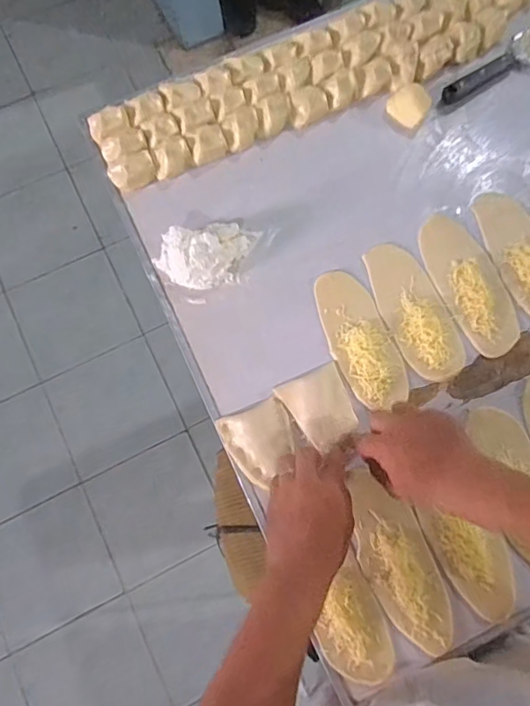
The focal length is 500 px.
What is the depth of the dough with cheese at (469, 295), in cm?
60.4
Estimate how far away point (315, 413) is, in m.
0.558
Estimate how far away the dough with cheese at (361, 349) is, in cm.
59.1
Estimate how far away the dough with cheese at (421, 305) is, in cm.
59.9
